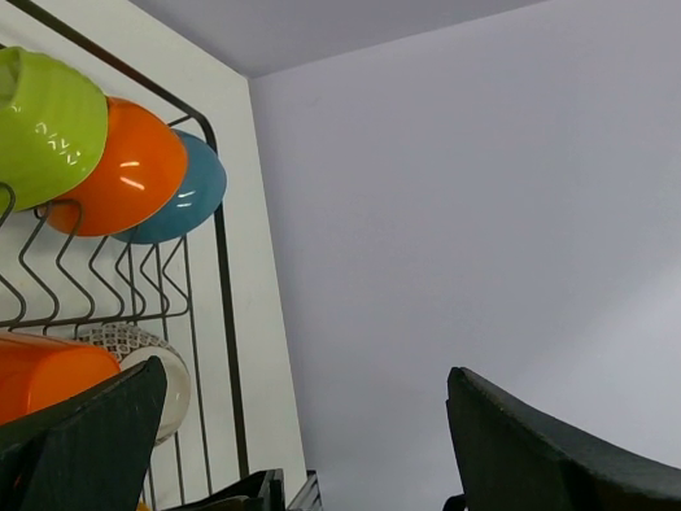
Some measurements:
In an unaltered print of this photo, which half, right or left, should you tell a friend to check for the orange bowl at column 140, row 169? left
Were the blue bowl at column 199, row 195 exchanged with an item placed at the very middle of the picture, in which direction, left or right, would the blue bowl at column 199, row 195 be carried? right
Left or right: which direction should I push the orange bowl at column 140, row 169 to widen its gap from the photo's centre line? left
